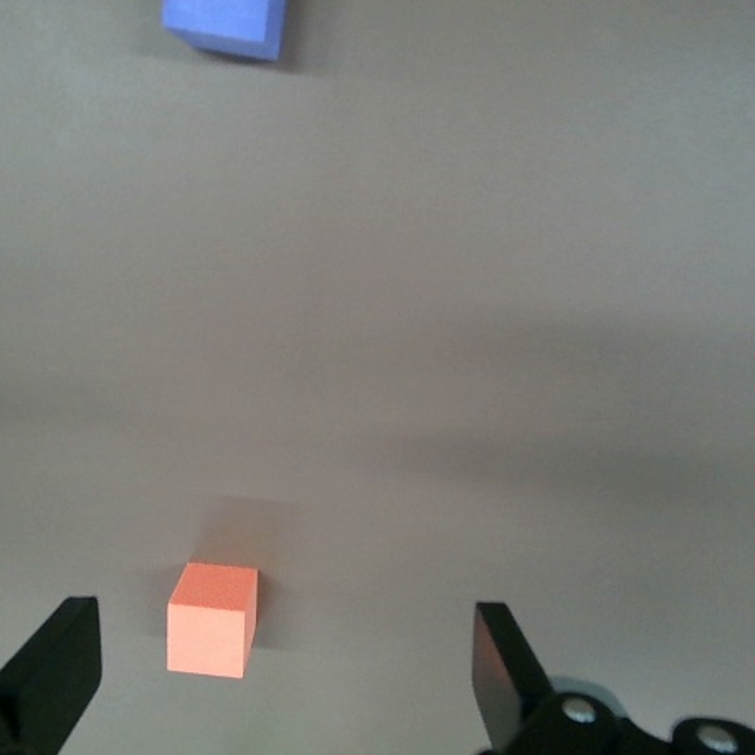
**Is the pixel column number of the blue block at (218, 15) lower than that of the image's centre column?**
yes

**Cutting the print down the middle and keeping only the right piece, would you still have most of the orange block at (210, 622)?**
no

